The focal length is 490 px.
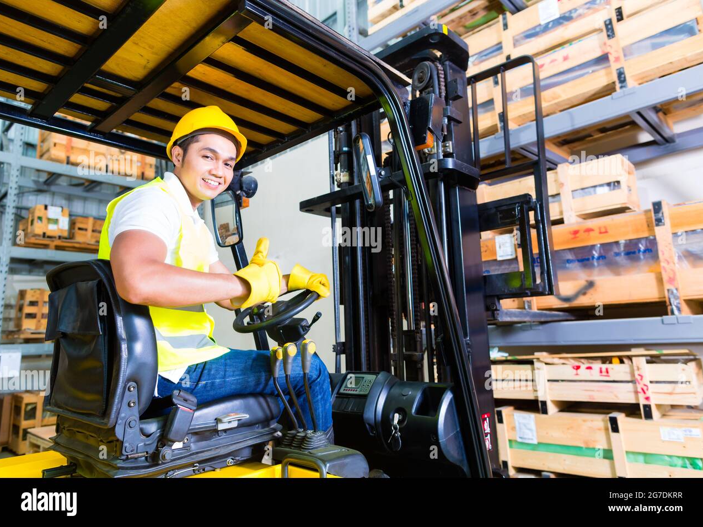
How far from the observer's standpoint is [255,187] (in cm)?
282

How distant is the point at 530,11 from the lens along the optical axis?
4003mm

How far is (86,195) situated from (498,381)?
345 inches

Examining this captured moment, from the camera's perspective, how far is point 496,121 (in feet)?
13.5

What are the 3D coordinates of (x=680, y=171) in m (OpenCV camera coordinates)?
(3.04, -0.85, 4.52)

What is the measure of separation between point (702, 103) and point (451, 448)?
406 centimetres

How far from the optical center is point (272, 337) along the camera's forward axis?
2125 millimetres

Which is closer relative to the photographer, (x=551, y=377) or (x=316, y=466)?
(x=316, y=466)

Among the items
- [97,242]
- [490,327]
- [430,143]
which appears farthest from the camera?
[97,242]

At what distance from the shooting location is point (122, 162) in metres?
8.93

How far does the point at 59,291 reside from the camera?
1754 millimetres

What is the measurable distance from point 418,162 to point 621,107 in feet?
7.83

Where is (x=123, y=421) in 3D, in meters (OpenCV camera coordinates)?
(-0.70, 0.48, 1.49)

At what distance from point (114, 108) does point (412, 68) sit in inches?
71.4

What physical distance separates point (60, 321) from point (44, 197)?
9246 mm

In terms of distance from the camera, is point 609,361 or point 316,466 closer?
point 316,466

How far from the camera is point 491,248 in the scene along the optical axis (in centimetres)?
408

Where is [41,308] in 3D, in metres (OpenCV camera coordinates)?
(-4.89, 0.72, 7.70)

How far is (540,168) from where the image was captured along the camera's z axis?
3294 mm

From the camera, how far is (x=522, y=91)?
13.2 ft
